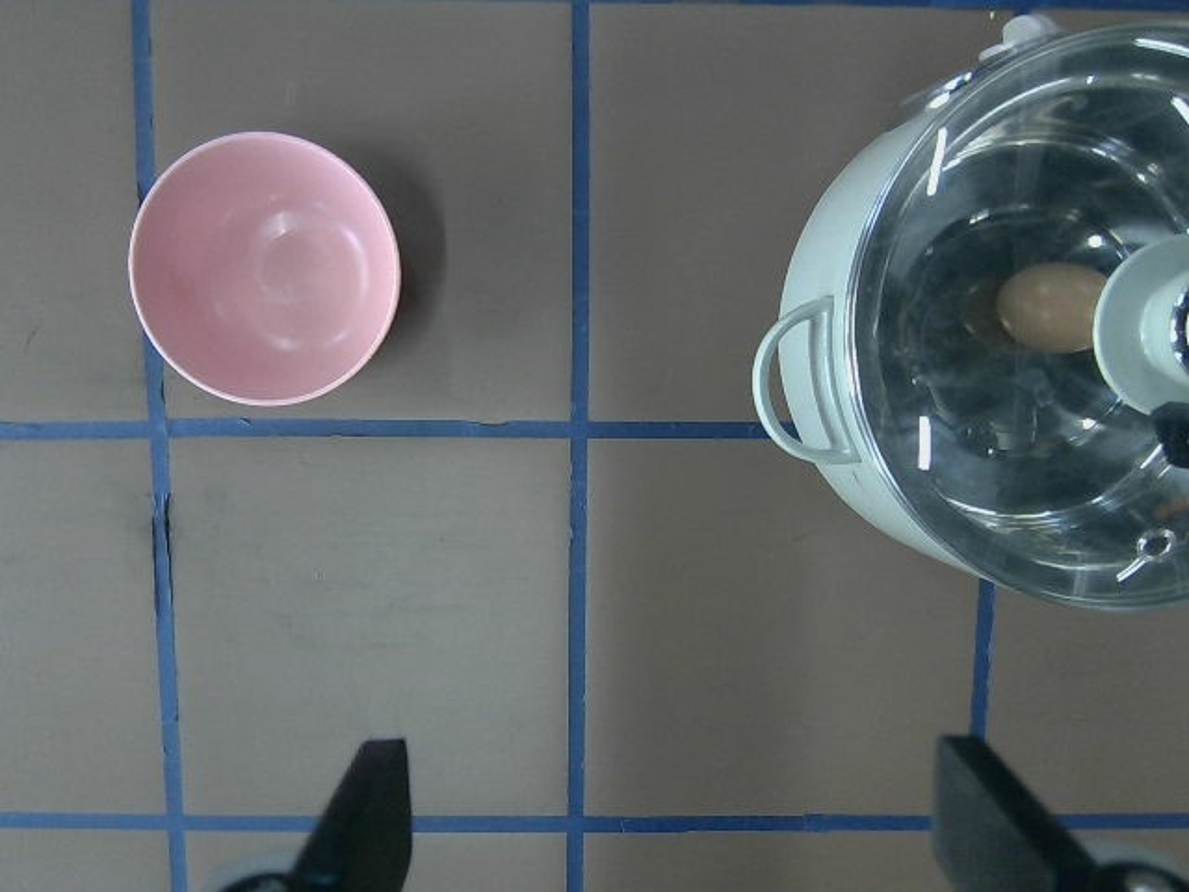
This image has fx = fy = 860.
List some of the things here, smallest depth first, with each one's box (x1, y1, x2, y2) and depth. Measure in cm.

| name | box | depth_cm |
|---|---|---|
| white pot | [752, 17, 1189, 610] | 40.1 |
| brown egg | [996, 262, 1107, 353] | 40.9 |
| glass lid | [847, 24, 1189, 608] | 44.6 |
| pink bowl | [128, 132, 399, 405] | 47.7 |

